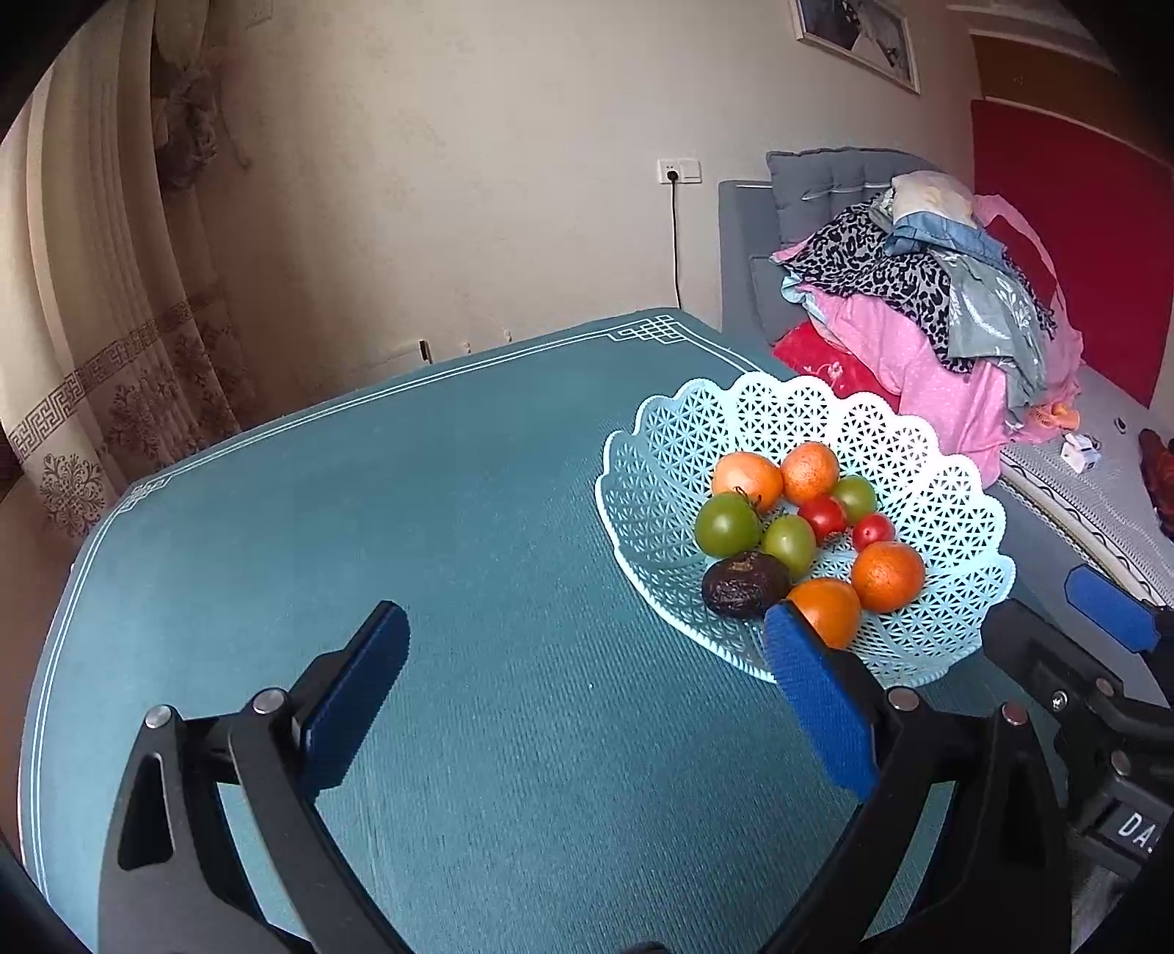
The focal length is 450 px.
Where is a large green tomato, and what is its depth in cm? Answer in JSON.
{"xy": [727, 528], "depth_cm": 21.3}
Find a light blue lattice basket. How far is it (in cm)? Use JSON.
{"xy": [654, 485], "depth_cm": 24.4}
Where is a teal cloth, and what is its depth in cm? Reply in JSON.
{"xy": [564, 776], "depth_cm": 15.8}
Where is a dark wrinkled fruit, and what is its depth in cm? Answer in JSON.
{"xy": [739, 588], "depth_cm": 18.4}
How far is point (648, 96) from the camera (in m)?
1.098
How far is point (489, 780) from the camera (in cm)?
15.8
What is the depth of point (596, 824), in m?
0.141
